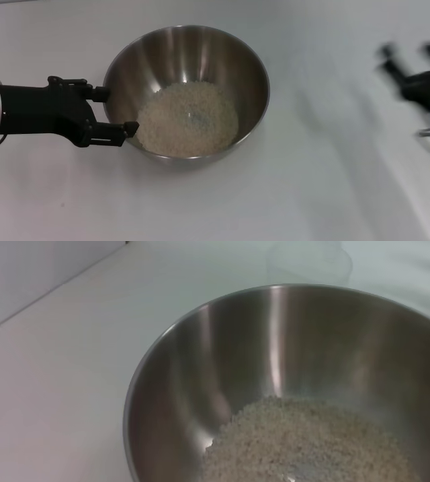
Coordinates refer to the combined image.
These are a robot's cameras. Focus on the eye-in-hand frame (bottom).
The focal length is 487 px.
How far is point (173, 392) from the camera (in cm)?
31.7
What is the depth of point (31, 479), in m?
0.323
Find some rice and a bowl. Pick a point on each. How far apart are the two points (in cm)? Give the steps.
Rice: pixel (313, 467), depth ≈ 33.4 cm
Bowl: pixel (273, 339), depth ≈ 36.8 cm
Offset across the image ≈ 9.0 cm
Depth offset = 36.8 − 33.4 = 3.4 cm
Distance = √(offset across the image² + depth offset²) = √(9.0² + 3.4²) = 9.6 cm
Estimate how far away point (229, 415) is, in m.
0.357
